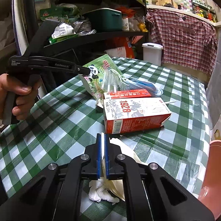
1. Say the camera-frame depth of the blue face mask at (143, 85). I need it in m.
roughly 0.250 meters
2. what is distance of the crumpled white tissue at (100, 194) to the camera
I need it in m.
roughly 0.097 meters
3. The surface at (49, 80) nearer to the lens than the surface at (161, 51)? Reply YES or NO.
YES
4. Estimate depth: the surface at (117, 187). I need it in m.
roughly 0.092 meters
